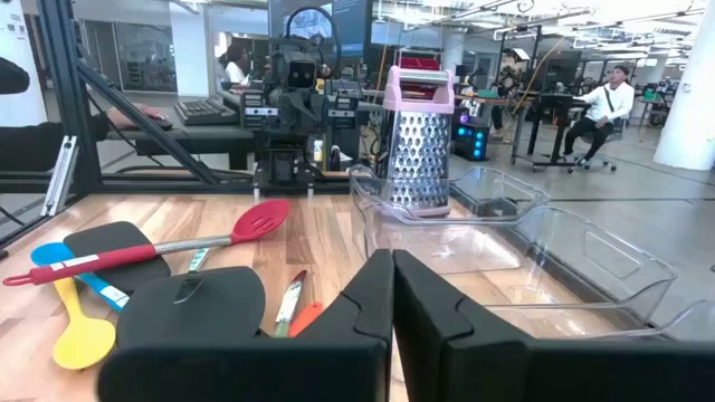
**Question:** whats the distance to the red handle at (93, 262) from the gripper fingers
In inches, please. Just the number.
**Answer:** 15.7

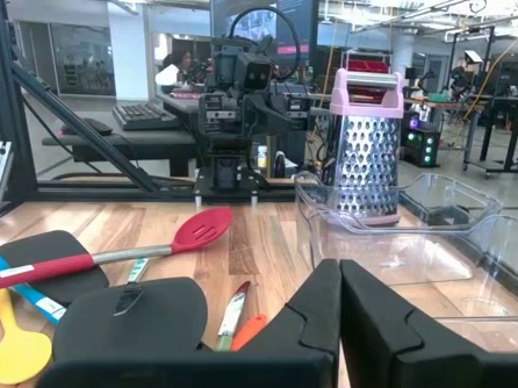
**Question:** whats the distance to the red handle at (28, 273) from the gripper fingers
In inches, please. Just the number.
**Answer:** 15.7

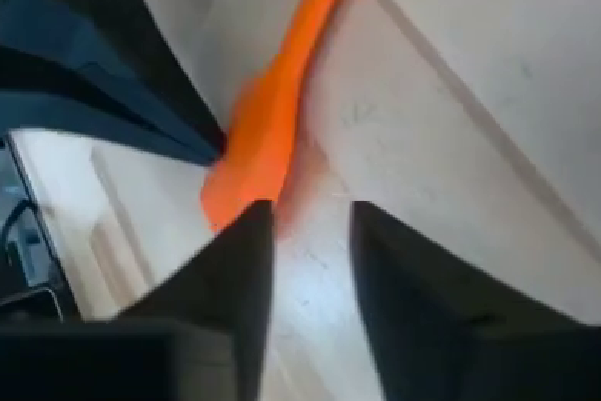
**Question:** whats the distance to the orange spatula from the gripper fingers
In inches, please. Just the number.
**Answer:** 1.8

